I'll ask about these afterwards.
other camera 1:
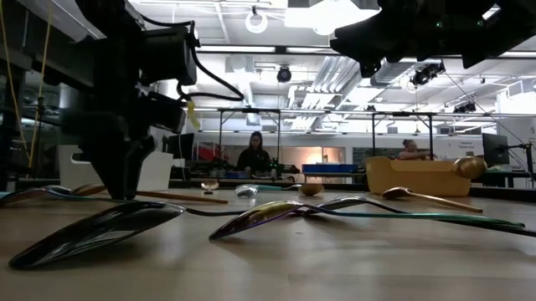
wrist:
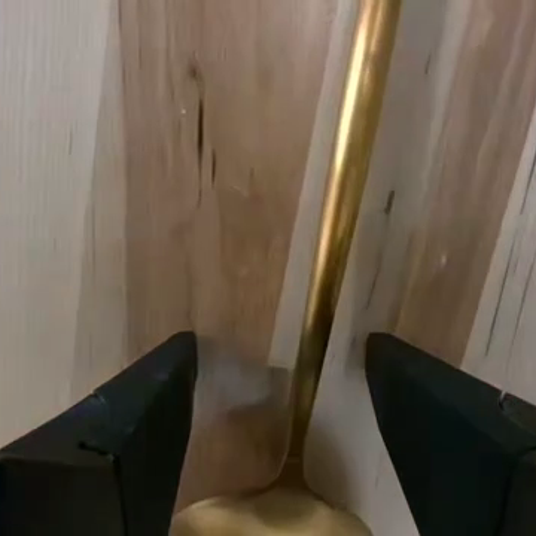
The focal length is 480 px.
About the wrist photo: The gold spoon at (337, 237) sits 2.9 cm from the gripper's fingertips.
